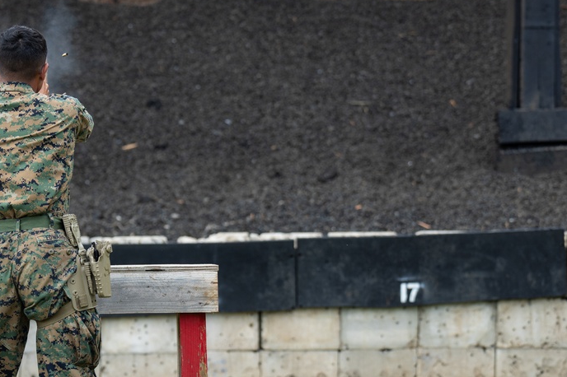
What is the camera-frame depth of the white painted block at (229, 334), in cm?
1726.6
